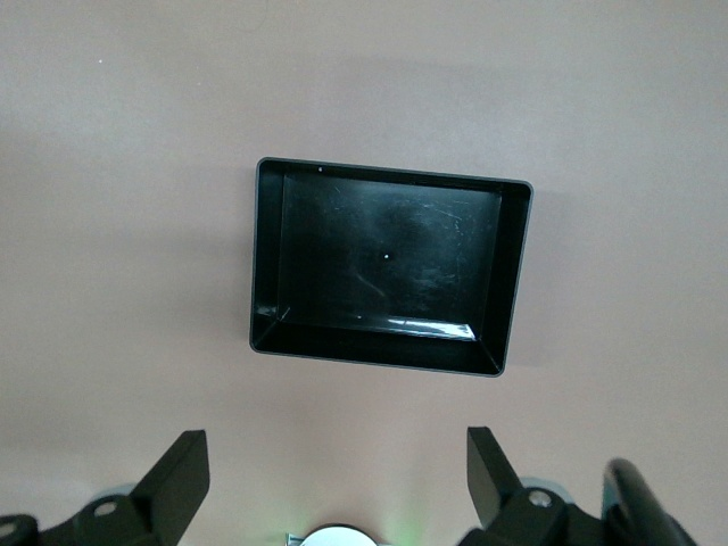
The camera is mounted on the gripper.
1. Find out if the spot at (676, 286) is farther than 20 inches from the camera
yes
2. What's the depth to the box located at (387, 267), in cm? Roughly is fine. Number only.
64
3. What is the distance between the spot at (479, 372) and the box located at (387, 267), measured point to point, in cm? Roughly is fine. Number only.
19
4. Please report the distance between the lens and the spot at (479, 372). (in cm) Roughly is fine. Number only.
55
